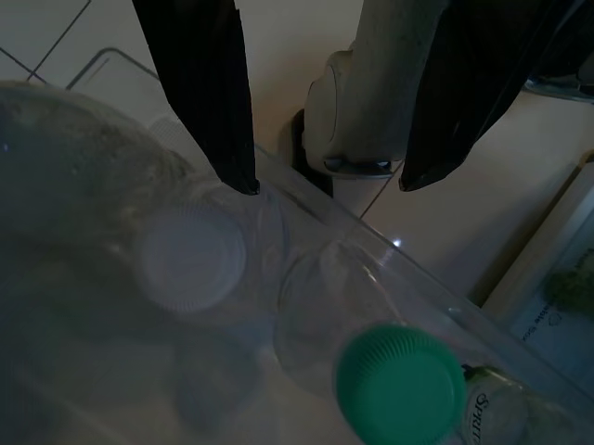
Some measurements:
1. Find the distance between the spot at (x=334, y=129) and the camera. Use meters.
0.331 m
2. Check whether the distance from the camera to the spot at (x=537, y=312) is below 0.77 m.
yep
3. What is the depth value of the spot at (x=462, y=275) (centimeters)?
65.3 cm
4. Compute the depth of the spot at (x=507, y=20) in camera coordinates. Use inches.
2.6 in
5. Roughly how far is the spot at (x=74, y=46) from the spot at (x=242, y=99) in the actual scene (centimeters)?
66.6 cm
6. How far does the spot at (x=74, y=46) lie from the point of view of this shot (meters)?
0.588 m
